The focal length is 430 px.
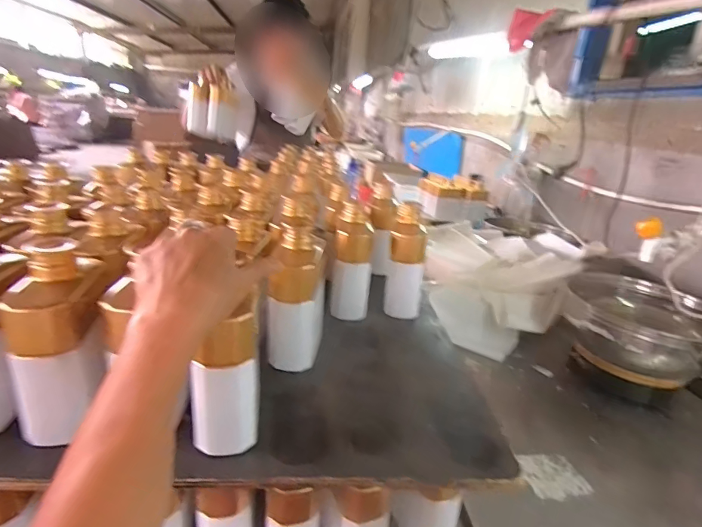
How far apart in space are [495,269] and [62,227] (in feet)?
2.72

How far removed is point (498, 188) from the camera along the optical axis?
199.0cm

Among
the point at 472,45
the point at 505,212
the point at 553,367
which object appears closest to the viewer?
the point at 553,367

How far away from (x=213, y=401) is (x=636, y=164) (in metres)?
1.26

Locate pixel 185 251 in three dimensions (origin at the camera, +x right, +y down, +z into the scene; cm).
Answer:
(-12.1, -0.9, 31.3)

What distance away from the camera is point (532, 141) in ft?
4.15

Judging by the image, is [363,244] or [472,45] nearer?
[363,244]

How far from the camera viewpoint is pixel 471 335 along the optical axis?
3.219 ft

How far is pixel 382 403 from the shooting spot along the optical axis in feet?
1.56

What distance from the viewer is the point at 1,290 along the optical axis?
361mm

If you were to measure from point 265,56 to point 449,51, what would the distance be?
1.20 metres

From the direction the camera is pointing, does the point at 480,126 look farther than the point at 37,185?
Yes

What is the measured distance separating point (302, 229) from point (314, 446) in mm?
229

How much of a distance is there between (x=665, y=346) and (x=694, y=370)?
0.233 ft

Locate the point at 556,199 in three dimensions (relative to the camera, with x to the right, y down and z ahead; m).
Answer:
(0.703, -0.217, 1.457)

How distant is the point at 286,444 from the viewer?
1.303 feet

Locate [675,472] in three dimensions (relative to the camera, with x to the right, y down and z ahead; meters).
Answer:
(0.552, 0.356, 0.725)

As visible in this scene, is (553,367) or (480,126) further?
(480,126)

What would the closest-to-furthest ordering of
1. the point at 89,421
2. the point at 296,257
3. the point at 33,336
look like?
the point at 89,421
the point at 33,336
the point at 296,257

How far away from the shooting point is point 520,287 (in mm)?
976

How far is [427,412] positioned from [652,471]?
54.2cm

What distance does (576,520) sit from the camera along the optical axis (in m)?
0.60

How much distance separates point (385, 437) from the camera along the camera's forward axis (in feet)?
1.39
